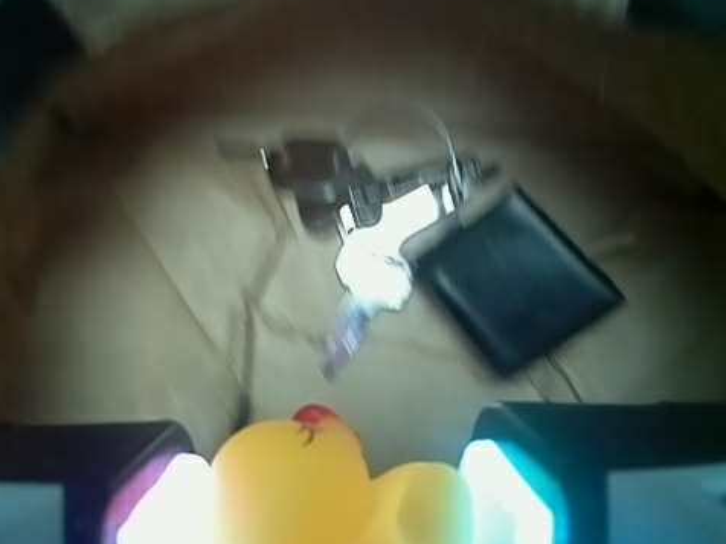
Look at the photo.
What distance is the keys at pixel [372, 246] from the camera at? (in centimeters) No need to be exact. around 19 centimeters
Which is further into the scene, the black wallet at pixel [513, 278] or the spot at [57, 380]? the spot at [57, 380]
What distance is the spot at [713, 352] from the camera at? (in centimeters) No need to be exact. around 17 centimeters
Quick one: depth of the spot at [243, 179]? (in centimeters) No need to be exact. around 19 centimeters
